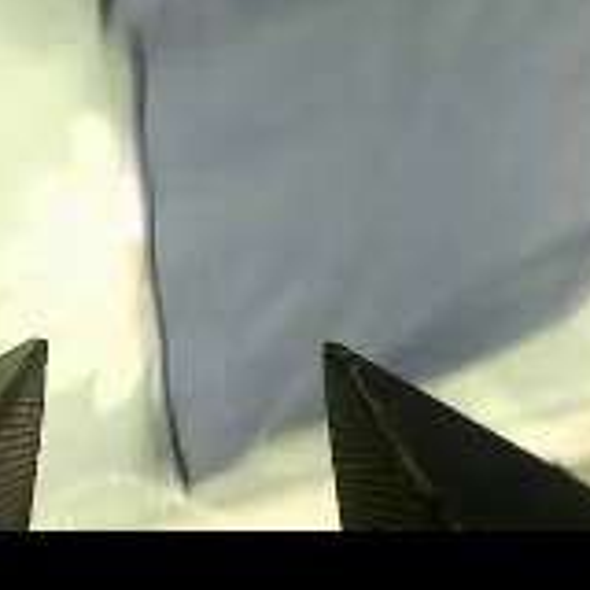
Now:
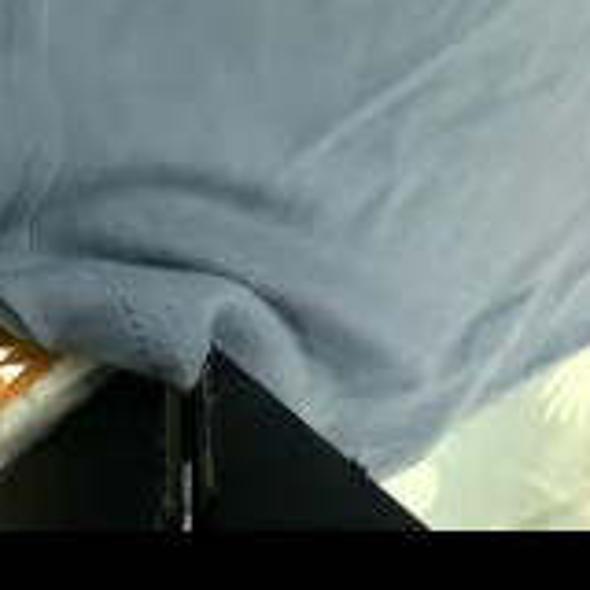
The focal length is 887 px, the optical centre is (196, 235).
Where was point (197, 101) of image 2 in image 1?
[323, 119]
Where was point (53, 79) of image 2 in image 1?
[223, 130]
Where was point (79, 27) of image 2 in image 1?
[236, 98]
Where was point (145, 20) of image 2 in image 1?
[280, 82]
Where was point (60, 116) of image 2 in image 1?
[230, 148]
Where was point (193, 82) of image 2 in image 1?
[319, 109]
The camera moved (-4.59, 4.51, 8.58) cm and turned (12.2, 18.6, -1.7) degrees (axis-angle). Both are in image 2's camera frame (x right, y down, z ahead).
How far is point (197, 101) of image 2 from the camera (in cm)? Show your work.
Match in image 1: (323, 119)
Lens distortion: small
Corrected for the turn = (323, 119) rotated by (-12.2, -18.6, 1.7) degrees = (32, 310)
Parallax in y = 310 - 101 = 209 px
Pixels from centre = 310 - 235 = 75 px
Depth = (focal length * move down - pixels from centre * move ahead) / parallax = (887 * 4.51 - 75 * 8.58) / 209 = (4000.37 - 643.5) / 209 = 3356.87 / 209 = 16.1 cm
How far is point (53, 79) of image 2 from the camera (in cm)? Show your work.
Match in image 1: (223, 130)
Lens distortion: small
Corrected for the turn = (223, 130) rotated by (-12.2, -18.6, 1.7) degrees = (-73, 317)
Parallax in y = 317 - 79 = 238 px
Pixels from centre = 317 - 235 = 82 px
Depth = (focal length * move down - pixels from centre * move ahead) / parallax = (887 * 4.51 - 82 * 8.58) / 238 = (4000.37 - 703.56) / 238 = 3296.81 / 238 = 13.9 cm
